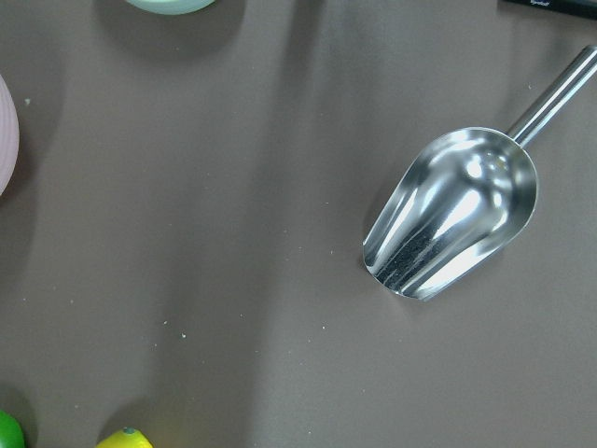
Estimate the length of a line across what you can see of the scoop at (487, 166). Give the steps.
Physical size ≈ 8.8 cm
Edge pixels: (461, 129), (527, 222)
Size in the image = √((527 - 461)² + (222 - 129)²) = 114 px
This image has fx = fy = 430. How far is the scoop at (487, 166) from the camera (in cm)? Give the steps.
Distance = focal length × physical size / size in the image = 430 × 8.8 / 114 = 33.2 cm
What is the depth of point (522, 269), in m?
0.361
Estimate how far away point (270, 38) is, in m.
0.378
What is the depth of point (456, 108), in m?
0.372
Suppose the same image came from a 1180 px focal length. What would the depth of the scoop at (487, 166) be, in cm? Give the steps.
Distance = focal length × physical size / size in the image = 1180 × 8.8 / 114 = 91.1 cm
